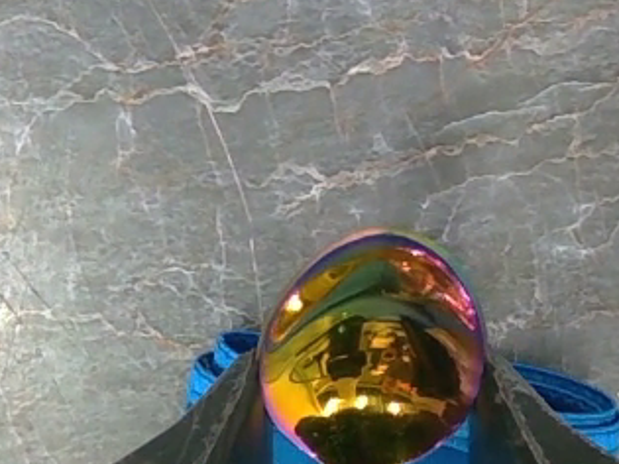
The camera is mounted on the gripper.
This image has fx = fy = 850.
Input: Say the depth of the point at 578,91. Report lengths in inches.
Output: 7.3 inches from the camera.
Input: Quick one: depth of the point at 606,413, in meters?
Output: Approximately 0.171 meters.
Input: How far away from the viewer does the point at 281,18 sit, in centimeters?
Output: Roughly 18.4 centimeters from the viewpoint.
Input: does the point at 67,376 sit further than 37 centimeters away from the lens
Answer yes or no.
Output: No
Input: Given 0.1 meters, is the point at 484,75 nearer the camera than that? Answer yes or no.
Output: No
